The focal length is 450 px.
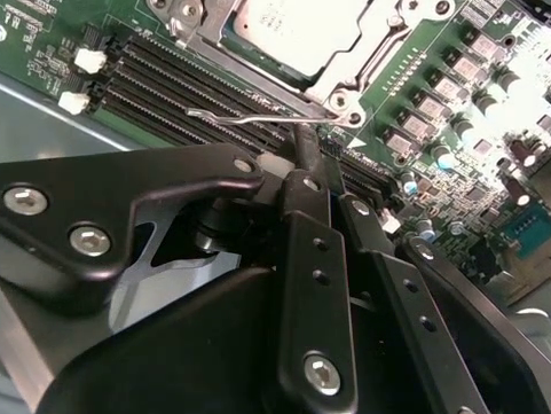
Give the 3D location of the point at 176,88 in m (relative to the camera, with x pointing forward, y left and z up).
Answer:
(0.190, 0.042, 0.050)

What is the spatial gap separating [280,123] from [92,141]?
0.083 m

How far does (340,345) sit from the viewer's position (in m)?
0.071

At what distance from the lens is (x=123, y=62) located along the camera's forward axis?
0.181 metres

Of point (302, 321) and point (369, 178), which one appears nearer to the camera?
point (302, 321)

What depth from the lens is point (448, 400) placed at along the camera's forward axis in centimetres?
6.9

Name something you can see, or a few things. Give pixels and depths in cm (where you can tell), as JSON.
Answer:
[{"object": "thin wire locking lever", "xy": [276, 118]}, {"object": "cpu cover", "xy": [395, 15], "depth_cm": 16.9}]

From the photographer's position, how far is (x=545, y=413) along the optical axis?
81mm

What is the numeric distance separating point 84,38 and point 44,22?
0.026m

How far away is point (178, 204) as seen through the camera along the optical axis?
0.097m

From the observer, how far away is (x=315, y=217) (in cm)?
10.8

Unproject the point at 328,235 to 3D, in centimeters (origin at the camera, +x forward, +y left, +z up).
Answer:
(10.0, -1.1, -0.6)

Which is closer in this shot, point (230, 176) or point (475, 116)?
point (230, 176)

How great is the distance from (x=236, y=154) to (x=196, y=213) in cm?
1.9

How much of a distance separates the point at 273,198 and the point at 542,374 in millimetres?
68

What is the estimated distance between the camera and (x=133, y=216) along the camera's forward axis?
3.20 inches

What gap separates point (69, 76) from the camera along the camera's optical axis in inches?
6.84

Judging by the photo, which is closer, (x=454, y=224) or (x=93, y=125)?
(x=93, y=125)
